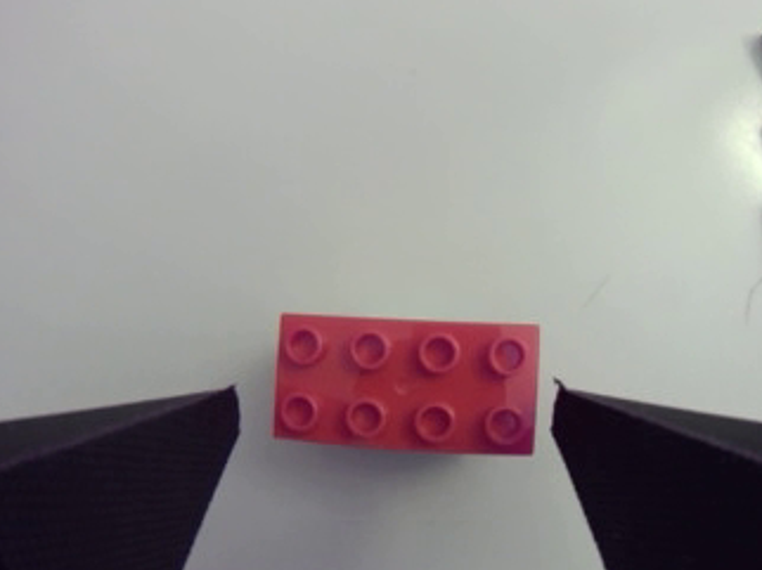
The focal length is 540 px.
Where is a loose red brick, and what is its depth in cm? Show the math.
Location: (405, 379)
Opposite edges: (275, 378), (535, 391)
Size in pixels = √((535 − 275)² + (391 − 378)²) = 260 px
Actual size ≈ 6.3 cm
Depth = focal length × actual size ÷ size in pixels = 540 × 6.3 ÷ 260 = 13.1 cm
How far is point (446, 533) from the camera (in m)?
0.16
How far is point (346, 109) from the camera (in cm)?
19.3
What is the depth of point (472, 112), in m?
0.19
